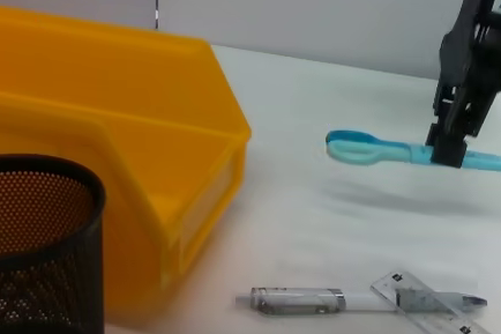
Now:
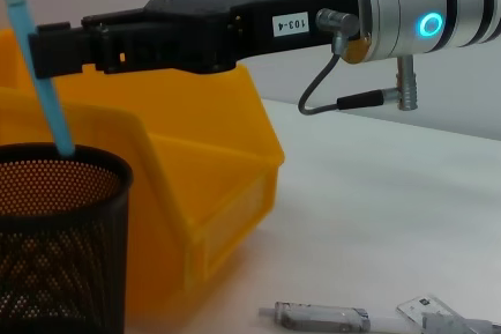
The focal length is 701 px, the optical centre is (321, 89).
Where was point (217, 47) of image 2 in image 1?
moved
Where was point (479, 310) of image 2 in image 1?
[448, 278]
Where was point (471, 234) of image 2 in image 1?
[435, 192]
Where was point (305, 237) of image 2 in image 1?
[273, 207]
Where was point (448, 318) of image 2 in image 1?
[420, 293]
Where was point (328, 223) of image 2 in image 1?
[295, 189]
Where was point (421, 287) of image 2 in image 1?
[391, 256]
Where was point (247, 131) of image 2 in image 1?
[212, 108]
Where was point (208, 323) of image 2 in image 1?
[185, 312]
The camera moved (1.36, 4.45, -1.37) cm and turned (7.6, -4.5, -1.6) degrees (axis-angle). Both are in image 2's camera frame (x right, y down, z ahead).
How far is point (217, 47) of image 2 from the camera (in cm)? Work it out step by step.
Same point in image 1: it moved, so can't triangulate
Depth by eye ≈ 32.0 cm
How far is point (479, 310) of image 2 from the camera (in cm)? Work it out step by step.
Same point in image 1: (448, 278)
Lens distortion: small
Without the rotation = (448, 278) rotated by (-7.6, 4.5, 1.6) degrees = (506, 391)
Parallax in y = 391 - 310 = 81 px
Pixels from centre = 391 - 89 = 302 px
Depth = (focal length · move down - pixels from centre · move ahead) / parallax = (701 · 4.45 - 302 · (-1.37)) / 81 = (3119.45 - (-413.74)) / 81 = 3533.19 / 81 = 43.6 cm
